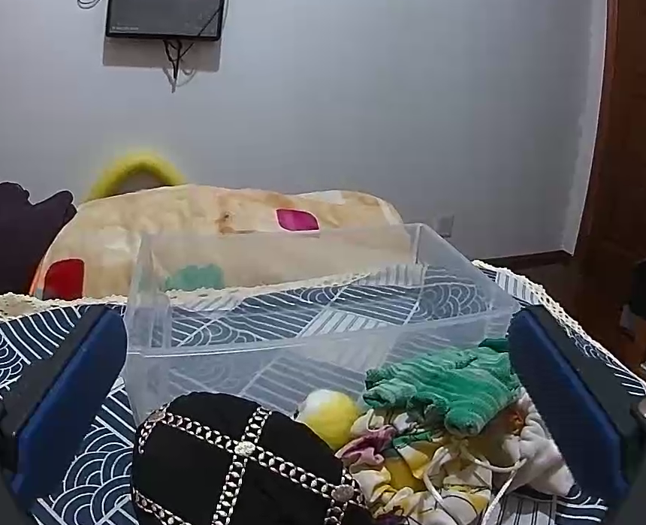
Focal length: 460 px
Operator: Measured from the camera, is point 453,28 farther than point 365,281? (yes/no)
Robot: Yes
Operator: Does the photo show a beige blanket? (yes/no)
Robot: Yes
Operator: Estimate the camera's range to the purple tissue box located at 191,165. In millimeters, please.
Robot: Can't see any purple tissue box
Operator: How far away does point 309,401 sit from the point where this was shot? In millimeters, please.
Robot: Around 250 millimetres
